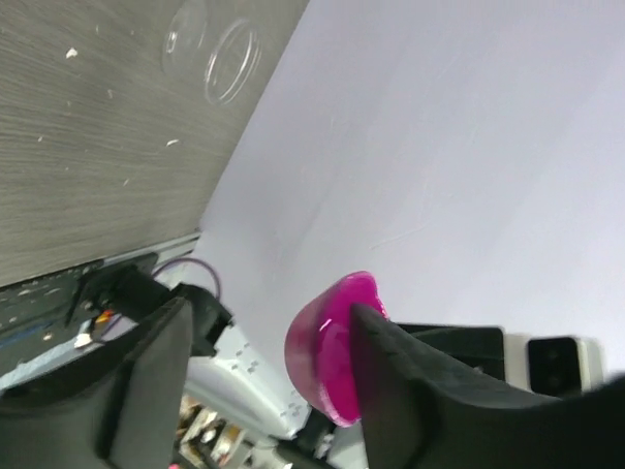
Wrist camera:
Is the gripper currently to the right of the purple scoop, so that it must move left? no
